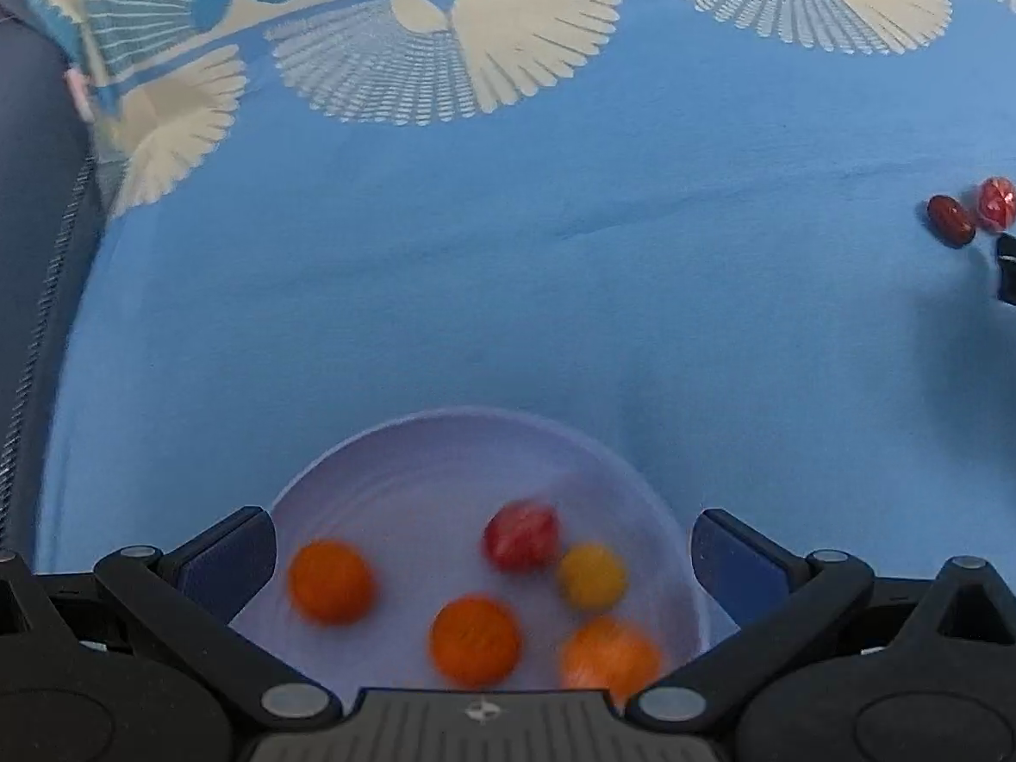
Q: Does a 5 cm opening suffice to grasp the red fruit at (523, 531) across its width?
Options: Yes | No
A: Yes
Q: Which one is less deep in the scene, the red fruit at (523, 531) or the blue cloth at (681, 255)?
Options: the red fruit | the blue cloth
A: the red fruit
